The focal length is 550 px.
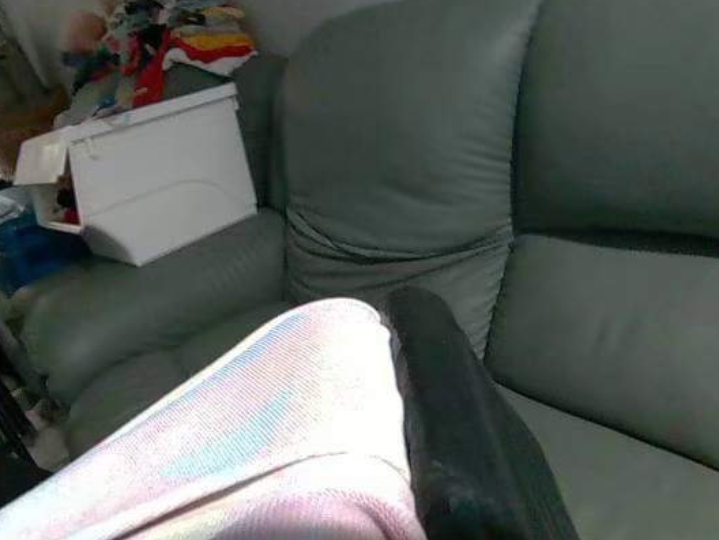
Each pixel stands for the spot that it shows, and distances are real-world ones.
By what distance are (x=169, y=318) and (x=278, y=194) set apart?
35.2cm

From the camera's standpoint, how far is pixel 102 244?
1083 mm

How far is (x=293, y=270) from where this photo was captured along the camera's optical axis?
1054 millimetres

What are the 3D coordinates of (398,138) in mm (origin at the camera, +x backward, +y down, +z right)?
(-845, -201, 58)

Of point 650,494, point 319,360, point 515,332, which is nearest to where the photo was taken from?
point 319,360

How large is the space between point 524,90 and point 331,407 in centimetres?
76.0

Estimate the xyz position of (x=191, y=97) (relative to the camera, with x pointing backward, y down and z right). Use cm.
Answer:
(-105.2, -33.5, -32.9)

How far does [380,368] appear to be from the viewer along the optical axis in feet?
0.252

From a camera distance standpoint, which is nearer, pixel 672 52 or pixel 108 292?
pixel 672 52

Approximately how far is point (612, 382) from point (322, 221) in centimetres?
52.8

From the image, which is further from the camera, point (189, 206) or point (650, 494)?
point (189, 206)

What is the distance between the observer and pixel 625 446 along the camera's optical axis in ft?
2.120

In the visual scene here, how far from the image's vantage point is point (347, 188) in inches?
36.34

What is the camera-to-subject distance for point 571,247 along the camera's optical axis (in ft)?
2.453

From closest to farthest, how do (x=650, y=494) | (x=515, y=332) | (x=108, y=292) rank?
1. (x=650, y=494)
2. (x=515, y=332)
3. (x=108, y=292)

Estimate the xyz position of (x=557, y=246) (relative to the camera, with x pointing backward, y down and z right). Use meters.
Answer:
(-0.764, -0.032, 0.270)

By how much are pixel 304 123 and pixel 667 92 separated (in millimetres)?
572

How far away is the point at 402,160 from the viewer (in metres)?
0.848

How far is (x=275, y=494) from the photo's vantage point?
2.45 inches

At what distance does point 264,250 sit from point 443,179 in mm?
443

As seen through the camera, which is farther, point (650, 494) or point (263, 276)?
point (263, 276)

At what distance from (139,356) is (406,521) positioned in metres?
1.002

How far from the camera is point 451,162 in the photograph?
2.676 feet
